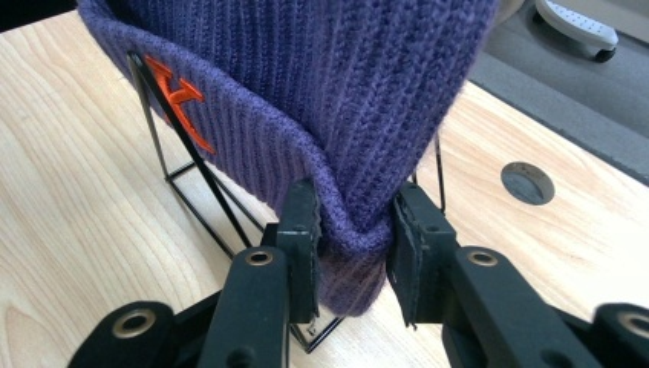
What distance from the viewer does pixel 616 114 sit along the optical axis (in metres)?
1.222

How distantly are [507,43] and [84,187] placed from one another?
5.431 feet

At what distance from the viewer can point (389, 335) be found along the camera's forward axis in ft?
0.766

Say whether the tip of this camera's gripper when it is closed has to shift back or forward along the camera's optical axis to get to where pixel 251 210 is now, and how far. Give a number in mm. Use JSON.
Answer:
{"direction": "forward", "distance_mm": 171}

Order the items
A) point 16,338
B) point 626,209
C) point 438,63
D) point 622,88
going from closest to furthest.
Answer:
point 438,63 → point 16,338 → point 626,209 → point 622,88

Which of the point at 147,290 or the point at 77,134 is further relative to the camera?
the point at 77,134

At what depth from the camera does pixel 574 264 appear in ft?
0.883

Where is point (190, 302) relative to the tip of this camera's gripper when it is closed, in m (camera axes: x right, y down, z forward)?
(-0.105, 0.080, 0.127)

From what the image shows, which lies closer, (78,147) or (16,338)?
(16,338)

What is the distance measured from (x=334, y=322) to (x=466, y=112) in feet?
0.864

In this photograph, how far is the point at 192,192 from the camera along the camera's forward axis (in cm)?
29.1

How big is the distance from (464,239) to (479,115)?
0.512 feet

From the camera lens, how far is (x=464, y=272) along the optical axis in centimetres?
6.3

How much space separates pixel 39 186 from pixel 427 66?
13.79 inches

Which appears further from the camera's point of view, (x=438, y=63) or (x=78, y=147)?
(x=78, y=147)

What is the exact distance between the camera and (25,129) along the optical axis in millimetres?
323

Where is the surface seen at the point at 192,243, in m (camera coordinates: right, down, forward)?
(-0.105, 0.047, 0.265)

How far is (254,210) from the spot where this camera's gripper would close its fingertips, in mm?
184

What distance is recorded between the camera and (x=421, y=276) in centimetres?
7.2

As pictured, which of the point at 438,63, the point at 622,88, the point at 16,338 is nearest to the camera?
the point at 438,63

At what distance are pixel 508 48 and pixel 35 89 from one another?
5.303 ft

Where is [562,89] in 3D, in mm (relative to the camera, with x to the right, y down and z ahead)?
(933, -367, 1290)

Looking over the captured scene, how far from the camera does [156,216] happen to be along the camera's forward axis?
10.90 inches

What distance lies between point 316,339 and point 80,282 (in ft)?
0.587

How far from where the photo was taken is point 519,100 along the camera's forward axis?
4.098ft

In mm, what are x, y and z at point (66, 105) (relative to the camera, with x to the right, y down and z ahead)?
(-267, -82, 343)

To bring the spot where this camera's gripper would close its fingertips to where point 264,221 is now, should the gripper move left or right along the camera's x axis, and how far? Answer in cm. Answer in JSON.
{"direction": "left", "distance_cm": 5.9}
